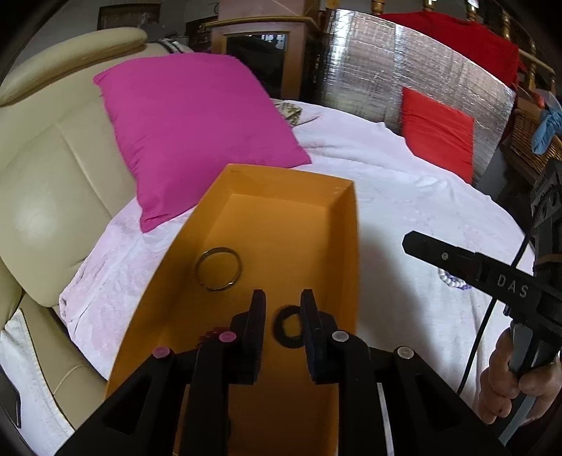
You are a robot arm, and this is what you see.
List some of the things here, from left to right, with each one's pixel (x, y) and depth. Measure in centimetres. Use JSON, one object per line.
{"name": "pink pillow", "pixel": [177, 120], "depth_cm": 28.3}
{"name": "orange box", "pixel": [292, 232], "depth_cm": 31.1}
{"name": "black ring", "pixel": [296, 342], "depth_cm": 20.8}
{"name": "red pillow", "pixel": [438, 133], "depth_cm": 65.9}

